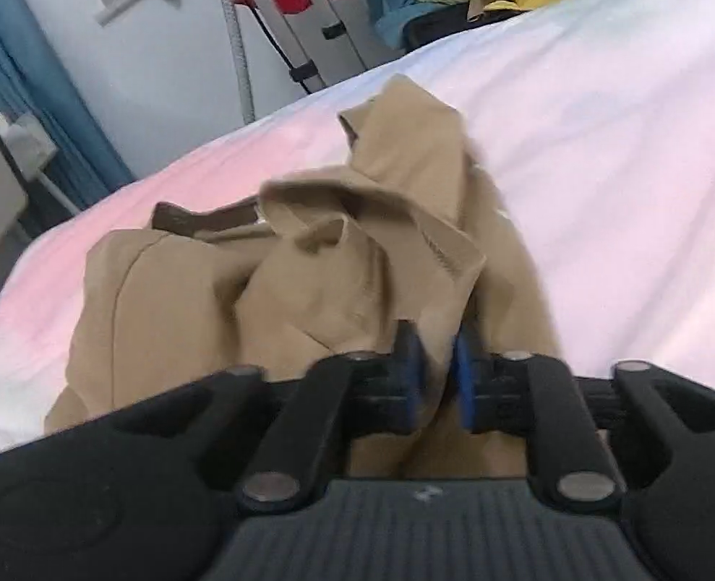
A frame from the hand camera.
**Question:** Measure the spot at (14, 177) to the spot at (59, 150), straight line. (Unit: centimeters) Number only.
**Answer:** 39.2

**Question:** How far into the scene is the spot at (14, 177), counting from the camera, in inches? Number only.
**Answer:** 46.5

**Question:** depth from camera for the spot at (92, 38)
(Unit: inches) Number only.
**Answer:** 55.5

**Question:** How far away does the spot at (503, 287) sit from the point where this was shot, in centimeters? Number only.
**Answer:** 15.6

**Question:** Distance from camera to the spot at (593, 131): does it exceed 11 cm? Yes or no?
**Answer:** yes

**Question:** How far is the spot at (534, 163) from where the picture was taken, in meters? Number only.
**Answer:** 0.243

